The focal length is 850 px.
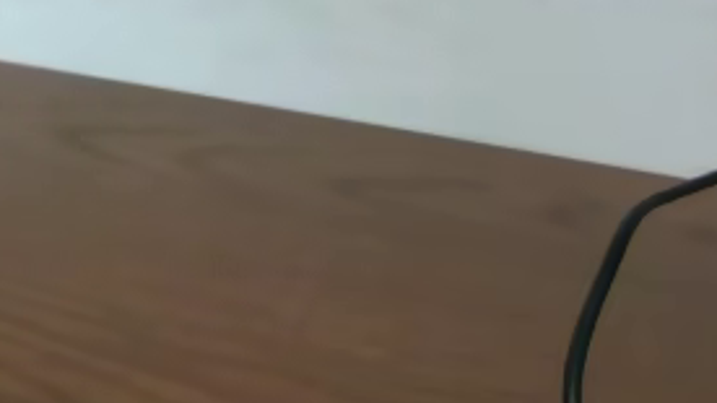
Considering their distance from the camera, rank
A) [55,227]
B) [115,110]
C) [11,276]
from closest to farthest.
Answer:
[11,276] → [55,227] → [115,110]

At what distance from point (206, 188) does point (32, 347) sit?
173mm

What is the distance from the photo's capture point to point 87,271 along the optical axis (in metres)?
0.440

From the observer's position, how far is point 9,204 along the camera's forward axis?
0.496m

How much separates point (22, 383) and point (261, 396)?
10.5 cm

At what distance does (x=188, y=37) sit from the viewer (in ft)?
2.137

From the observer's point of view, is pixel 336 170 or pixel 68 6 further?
pixel 68 6

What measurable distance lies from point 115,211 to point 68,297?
0.090 metres

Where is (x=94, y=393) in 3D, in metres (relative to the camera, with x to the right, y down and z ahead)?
(-0.114, 0.083, 0.358)

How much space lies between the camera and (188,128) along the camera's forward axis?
60.7 centimetres

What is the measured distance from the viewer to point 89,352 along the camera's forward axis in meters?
0.382

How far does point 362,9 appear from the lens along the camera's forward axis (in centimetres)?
61.1

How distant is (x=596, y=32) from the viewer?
583 millimetres

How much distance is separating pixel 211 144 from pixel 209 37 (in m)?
0.105

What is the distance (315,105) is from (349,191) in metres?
0.132

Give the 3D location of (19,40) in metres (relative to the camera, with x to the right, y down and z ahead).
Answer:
(-0.279, -0.132, 0.685)

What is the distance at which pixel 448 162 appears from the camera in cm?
58.7

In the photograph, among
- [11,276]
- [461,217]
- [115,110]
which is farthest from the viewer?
[115,110]

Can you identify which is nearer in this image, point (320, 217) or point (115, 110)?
point (320, 217)

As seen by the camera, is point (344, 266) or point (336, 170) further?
point (336, 170)

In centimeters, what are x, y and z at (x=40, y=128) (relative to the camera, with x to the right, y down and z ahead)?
(-22.7, -5.2, 59.1)

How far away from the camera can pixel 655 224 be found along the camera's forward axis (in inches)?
20.70

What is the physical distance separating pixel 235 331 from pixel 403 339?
0.082 metres
